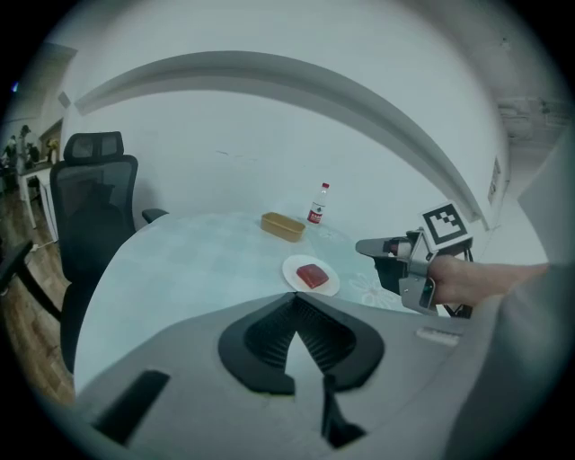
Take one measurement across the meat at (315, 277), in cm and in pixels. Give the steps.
True span ≈ 6.1 cm
Opposite edges: (304, 266), (322, 284)
Span in the image = √((322 − 304)² + (284 − 266)²) = 25 px
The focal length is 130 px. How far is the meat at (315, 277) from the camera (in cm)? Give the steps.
Depth = focal length × true span ÷ span in the image = 130 × 6.1 ÷ 25 = 31.7 cm
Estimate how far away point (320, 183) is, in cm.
74.5
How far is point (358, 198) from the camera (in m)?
0.78
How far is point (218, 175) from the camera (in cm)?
70.4
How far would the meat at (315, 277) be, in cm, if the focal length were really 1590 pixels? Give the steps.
Depth = focal length × true span ÷ span in the image = 1590 × 6.1 ÷ 25 = 388.0 cm
